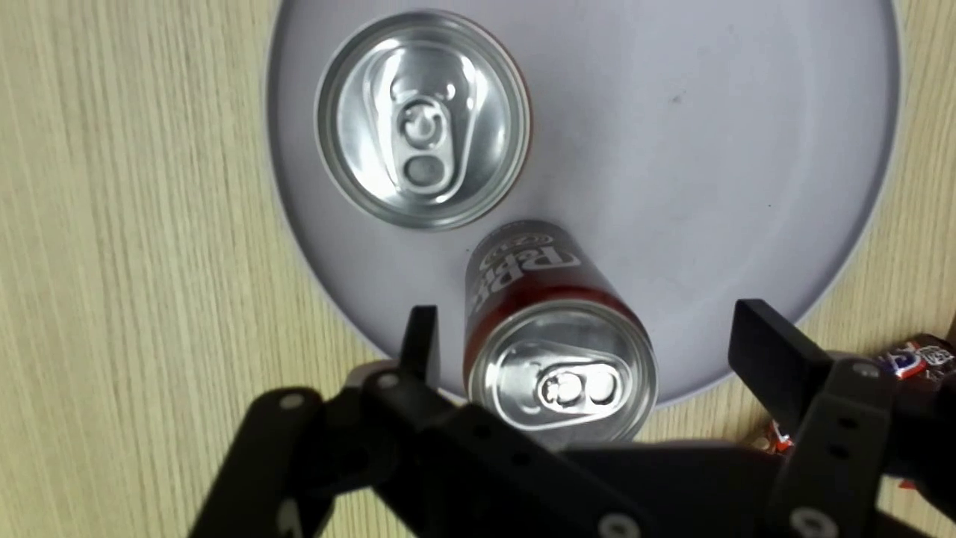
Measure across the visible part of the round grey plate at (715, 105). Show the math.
True span: about 25.8 cm
Opposite edges: (281, 202), (876, 202)
Span in the image = 876 - 281 = 595 px
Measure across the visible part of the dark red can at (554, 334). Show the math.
True span: about 5.2 cm
Opposite edges: (465, 334), (646, 334)
Span in the image = 646 - 465 = 181 px
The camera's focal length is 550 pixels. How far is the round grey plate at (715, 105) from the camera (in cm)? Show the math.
Depth = focal length * true span / span in the image = 550 * 25.8 / 595 = 23.8 cm
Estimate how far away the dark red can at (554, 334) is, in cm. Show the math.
Depth = focal length * true span / span in the image = 550 * 5.2 / 181 = 15.8 cm
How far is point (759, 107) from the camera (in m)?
0.239
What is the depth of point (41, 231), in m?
0.246
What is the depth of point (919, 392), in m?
0.111
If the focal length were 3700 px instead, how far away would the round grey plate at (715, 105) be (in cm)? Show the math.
Depth = focal length * true span / span in the image = 3700 * 25.8 / 595 = 160.4 cm
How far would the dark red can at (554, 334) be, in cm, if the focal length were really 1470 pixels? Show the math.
Depth = focal length * true span / span in the image = 1470 * 5.2 / 181 = 42.2 cm
